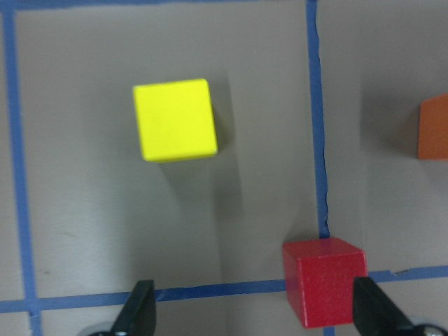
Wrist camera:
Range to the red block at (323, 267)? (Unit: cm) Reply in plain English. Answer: Seen from the camera, the red block at (323, 267) lies at a depth of 22 cm.
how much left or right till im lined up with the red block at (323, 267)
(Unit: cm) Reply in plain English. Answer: I need to move sideways to line up with the red block at (323, 267), and the move is 5 cm right.
